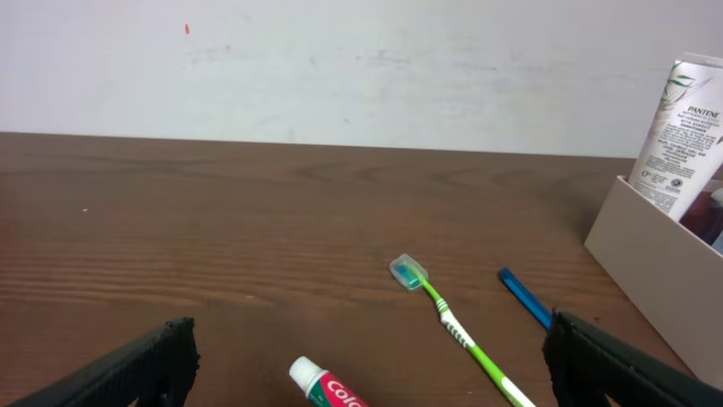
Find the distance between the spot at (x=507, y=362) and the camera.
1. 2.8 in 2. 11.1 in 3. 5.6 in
2
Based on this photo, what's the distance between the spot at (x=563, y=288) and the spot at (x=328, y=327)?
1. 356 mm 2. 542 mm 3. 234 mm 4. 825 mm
3
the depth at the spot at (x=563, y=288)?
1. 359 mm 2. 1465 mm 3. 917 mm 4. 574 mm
1
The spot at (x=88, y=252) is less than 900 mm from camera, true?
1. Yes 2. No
1
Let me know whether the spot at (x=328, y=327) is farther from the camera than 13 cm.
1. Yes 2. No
1
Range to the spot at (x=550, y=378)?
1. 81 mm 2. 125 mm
1
